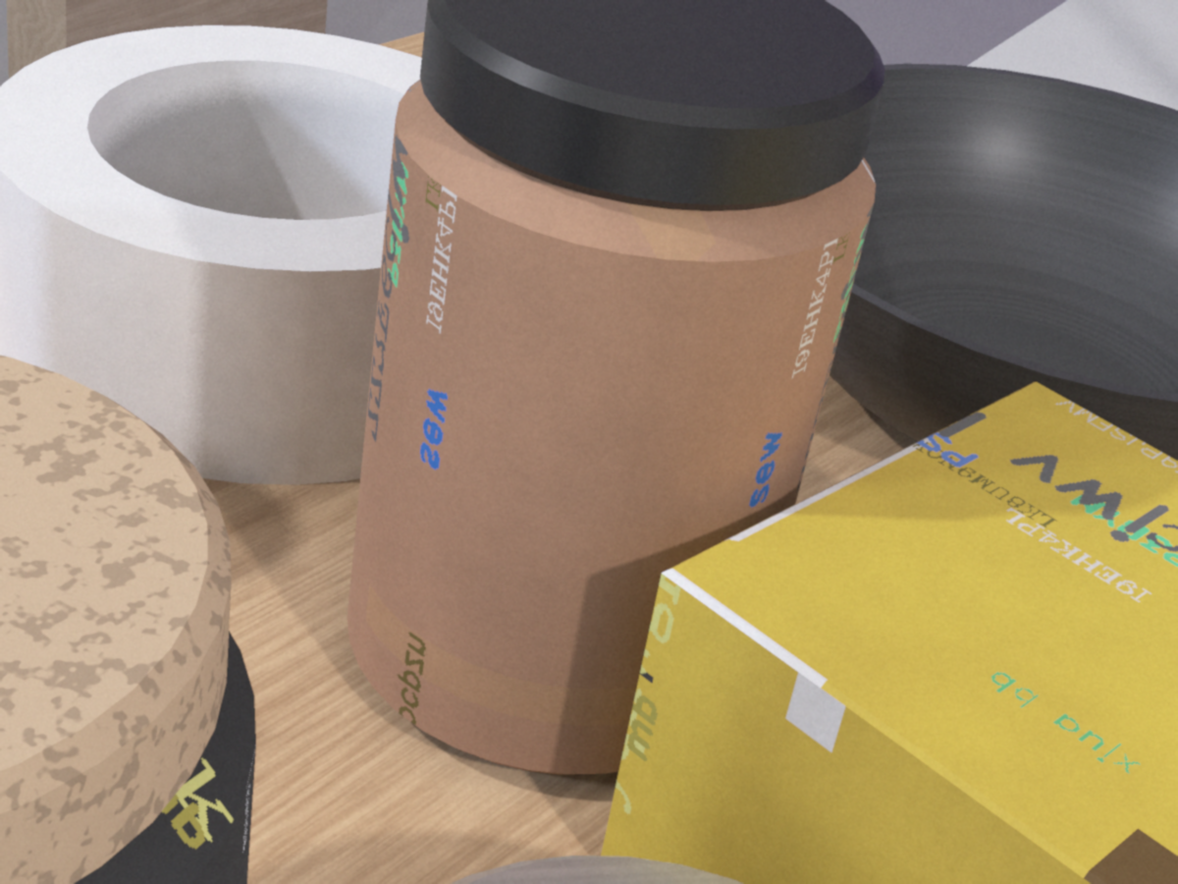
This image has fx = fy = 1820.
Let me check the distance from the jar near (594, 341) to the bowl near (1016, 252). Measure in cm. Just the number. 24.6
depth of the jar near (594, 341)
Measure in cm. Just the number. 25.0
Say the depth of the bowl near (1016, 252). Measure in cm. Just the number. 46.7
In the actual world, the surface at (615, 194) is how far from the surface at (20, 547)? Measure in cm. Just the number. 11.2
